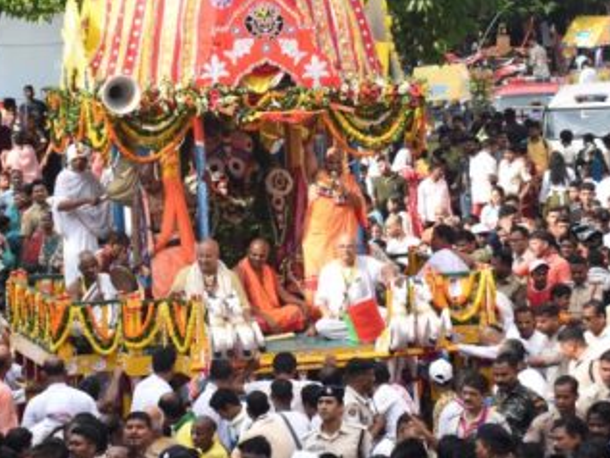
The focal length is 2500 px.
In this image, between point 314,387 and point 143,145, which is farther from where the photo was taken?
point 143,145

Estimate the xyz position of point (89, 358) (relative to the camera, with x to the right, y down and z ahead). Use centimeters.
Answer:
(-155, 93, 1793)

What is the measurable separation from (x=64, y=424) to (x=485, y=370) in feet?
13.0

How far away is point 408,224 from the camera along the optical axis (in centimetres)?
2287

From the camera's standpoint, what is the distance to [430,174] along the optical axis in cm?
2572

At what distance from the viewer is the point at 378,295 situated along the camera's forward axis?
18632 mm

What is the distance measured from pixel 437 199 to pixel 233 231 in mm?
5622

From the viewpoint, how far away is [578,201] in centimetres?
2465

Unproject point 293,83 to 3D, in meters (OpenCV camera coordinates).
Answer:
(-0.09, -1.11, 19.13)

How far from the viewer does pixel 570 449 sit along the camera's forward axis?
12.8m

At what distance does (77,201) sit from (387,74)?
9.54 ft

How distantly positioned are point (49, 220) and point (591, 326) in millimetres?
7022

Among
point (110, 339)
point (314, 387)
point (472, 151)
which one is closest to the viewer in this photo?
point (314, 387)

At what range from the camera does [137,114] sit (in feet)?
61.6

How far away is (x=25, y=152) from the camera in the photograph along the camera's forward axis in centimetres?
2724

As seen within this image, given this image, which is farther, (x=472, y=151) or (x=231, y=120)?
(x=472, y=151)

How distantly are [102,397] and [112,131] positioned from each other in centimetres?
274

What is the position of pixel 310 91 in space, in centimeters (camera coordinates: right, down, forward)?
(4, -104, 1884)

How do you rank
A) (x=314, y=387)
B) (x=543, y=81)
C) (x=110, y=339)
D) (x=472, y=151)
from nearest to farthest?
1. (x=314, y=387)
2. (x=110, y=339)
3. (x=472, y=151)
4. (x=543, y=81)

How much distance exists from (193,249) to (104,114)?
1.26 m

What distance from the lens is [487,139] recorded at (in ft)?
94.0

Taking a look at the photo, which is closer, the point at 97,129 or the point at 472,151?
the point at 97,129

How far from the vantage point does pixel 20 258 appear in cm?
2346
